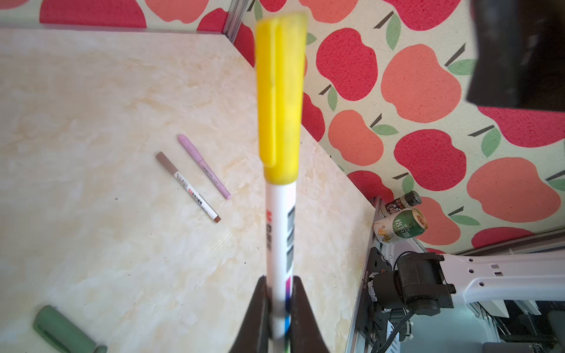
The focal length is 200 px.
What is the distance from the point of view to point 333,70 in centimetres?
57.4

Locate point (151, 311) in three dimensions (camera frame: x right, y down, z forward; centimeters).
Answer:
(-14.7, 15.1, 23.0)

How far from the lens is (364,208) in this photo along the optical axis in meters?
0.59

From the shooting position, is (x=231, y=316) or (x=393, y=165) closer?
(x=231, y=316)

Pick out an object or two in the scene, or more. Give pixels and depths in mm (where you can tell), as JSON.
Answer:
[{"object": "small bottle", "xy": [403, 203]}, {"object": "green can", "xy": [400, 226], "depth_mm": 493}, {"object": "barrel", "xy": [279, 238], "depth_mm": 67}]

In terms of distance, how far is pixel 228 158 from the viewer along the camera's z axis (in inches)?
15.68

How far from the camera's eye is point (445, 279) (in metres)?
0.33

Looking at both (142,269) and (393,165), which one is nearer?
(142,269)

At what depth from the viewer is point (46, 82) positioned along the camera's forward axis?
0.28m

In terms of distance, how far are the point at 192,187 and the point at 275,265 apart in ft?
0.92

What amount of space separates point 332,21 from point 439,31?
24.5 cm

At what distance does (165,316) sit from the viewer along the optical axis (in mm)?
234

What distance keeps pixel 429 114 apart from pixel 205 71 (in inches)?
22.73

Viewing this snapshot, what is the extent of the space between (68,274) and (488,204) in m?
0.85

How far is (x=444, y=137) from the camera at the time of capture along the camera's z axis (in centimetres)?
51.3

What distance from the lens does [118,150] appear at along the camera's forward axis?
0.29m

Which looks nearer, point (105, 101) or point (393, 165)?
point (105, 101)

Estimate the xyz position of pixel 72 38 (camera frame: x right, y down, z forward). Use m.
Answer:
(-0.354, -0.216, 0.340)
